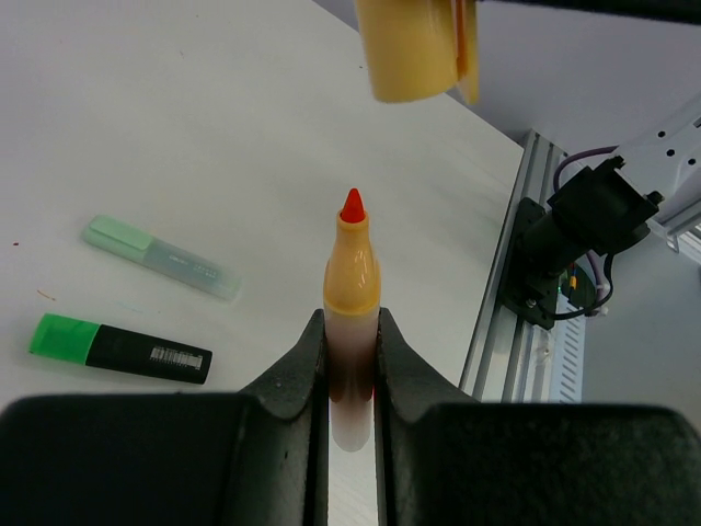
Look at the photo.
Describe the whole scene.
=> A black gripper holds a marker with a red tip and a yellow-orange collar upright over a white table, with a yellow cap-like piece above it. Two highlighters lie on the left, one pale green and translucent, the other black with a bright green cap. On the right, past the table's edge, there are metal rails and a black device with cables.
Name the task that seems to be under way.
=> Capping or uncapping a marker
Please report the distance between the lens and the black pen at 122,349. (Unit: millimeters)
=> 271 mm.
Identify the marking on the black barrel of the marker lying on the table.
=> A white barcode-like label
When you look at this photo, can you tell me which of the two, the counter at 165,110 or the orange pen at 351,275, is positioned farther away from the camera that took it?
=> The counter.
